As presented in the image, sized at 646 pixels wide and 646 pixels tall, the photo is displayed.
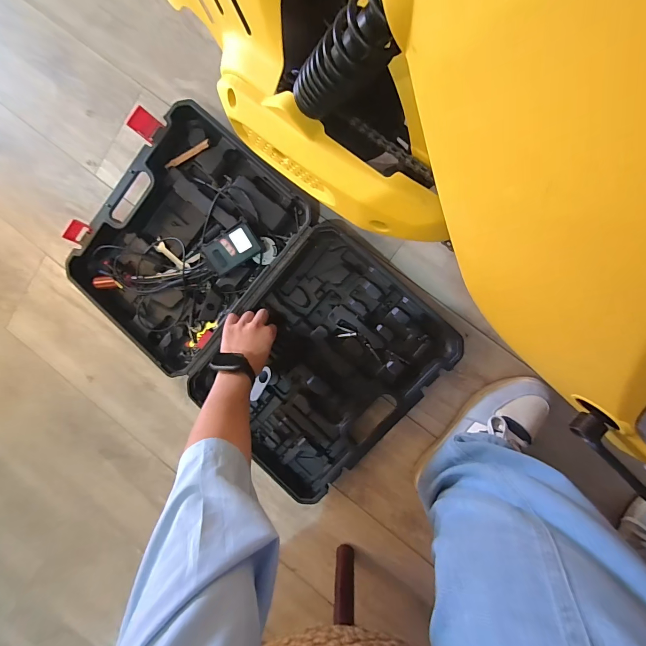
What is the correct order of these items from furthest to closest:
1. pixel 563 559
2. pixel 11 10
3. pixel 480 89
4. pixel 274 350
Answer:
pixel 11 10
pixel 274 350
pixel 480 89
pixel 563 559

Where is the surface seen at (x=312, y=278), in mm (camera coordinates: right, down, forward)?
(-19, -82, 617)

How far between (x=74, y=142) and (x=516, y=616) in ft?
3.187

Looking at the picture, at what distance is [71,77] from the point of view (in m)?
0.684

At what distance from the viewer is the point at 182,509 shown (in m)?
0.283

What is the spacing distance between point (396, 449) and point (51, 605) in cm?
87.9

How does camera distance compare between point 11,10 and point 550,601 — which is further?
point 11,10

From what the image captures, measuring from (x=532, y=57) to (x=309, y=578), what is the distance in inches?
37.14

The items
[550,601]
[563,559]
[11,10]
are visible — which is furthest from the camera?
[11,10]

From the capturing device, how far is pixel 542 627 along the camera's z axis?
192mm

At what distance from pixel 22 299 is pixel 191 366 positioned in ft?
1.476

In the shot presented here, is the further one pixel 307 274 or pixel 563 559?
pixel 307 274

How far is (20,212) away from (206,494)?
0.806m

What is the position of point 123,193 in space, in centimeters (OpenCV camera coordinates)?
(-38.3, -24.8, 64.5)

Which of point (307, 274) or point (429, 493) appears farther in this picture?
point (307, 274)

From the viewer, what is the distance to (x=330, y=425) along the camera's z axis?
608 millimetres

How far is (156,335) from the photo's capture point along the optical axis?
0.682 meters

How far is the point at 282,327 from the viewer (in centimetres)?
62.6

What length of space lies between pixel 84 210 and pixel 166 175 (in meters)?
0.205

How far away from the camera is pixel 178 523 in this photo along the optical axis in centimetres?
27.6

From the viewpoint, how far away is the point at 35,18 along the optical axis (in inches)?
27.56

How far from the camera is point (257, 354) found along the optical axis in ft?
1.774

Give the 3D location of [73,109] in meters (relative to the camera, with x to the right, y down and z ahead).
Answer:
(-0.511, -0.437, 0.689)
